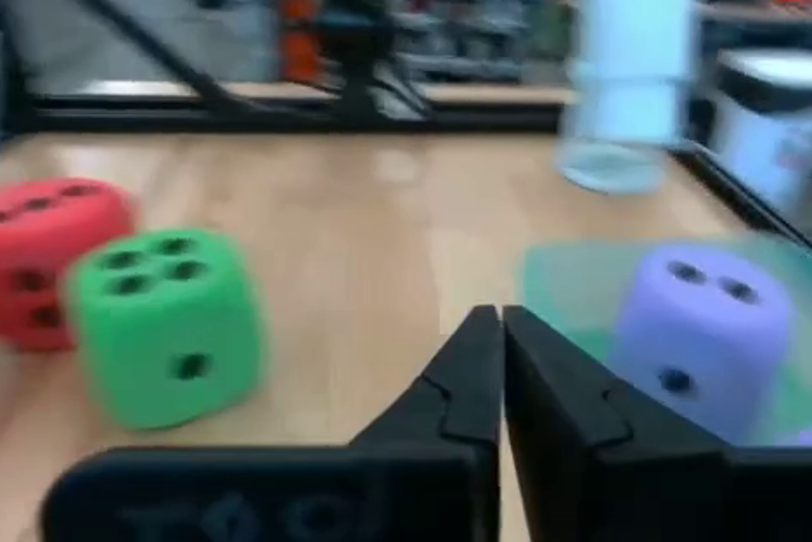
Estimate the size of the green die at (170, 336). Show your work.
Physical span: about 10.1 cm
Edges: (137, 235), (197, 416)
Span in the image = sqrt((197 - 137)^2 + (416 - 235)^2) = 191 px
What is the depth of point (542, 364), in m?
0.079
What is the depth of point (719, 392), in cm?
26.0
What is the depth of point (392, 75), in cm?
63.6
